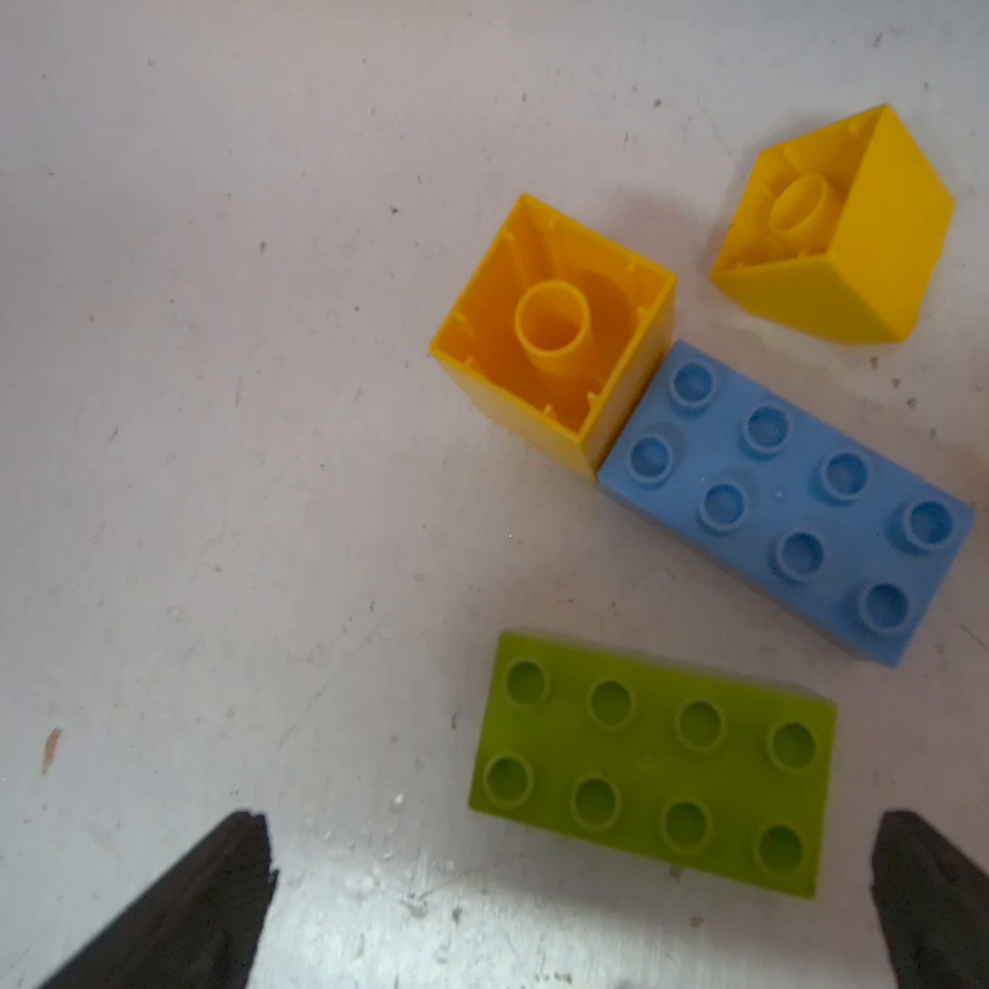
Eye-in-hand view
Input: For alignment with the gripper, which side of the frame should the blue brick at <747, 475> be shifted toward?
Output: Left.
Input: Suppose the gripper slides to the right. Is it moving toward the green brick at <623, 742>? Return a boolean.
Output: True
Input: Up or down: which image direction moves the gripper away from the blue brick at <747, 475>?
Output: Down.
